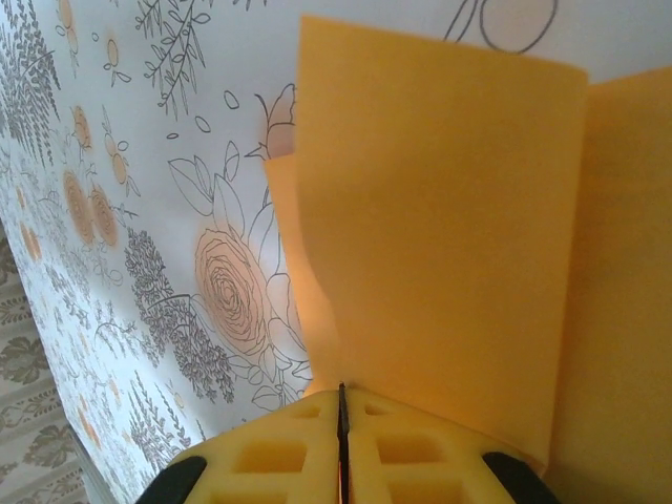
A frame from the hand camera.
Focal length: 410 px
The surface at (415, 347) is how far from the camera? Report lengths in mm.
74mm.

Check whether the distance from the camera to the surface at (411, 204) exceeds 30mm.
Yes.

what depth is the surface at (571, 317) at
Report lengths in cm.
5.4cm.

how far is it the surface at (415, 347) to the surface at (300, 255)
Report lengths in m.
0.033m.

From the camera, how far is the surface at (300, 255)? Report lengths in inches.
3.6in.

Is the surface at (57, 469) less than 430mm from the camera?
No.

